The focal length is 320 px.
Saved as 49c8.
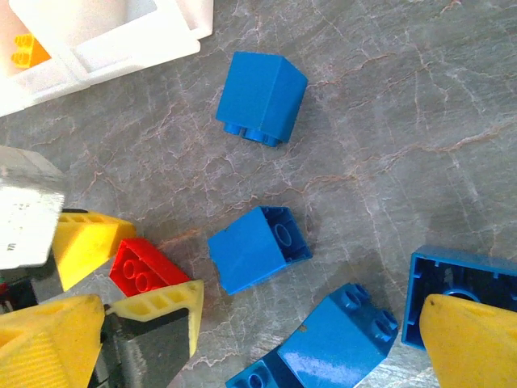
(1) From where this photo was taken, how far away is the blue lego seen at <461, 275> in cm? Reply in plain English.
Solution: 12cm or so.
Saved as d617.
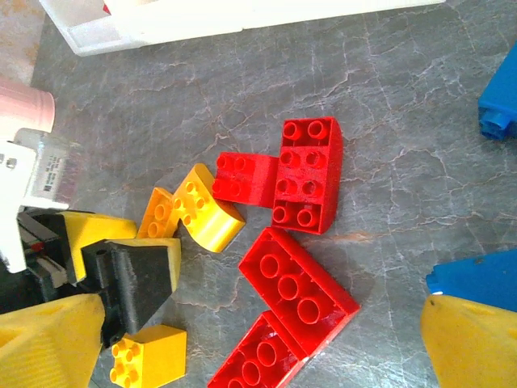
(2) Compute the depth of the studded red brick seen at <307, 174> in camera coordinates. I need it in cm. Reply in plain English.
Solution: Around 17cm.
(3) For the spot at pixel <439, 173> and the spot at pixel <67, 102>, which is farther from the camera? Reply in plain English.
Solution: The spot at pixel <67, 102>, by depth.
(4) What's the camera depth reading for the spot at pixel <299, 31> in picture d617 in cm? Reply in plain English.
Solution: I'd say 21cm.
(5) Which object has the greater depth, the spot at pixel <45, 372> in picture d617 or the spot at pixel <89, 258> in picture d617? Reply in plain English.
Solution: Looks like the spot at pixel <89, 258> in picture d617.
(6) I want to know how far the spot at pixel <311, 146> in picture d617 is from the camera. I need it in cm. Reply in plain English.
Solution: 18cm from the camera.
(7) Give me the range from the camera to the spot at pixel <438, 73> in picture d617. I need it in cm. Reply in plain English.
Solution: It's 16cm away.
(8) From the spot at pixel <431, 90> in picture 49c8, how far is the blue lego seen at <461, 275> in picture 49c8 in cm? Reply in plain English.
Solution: Roughly 8cm.
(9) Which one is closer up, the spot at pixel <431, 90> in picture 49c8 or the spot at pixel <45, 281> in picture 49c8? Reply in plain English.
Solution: The closer one is the spot at pixel <431, 90> in picture 49c8.
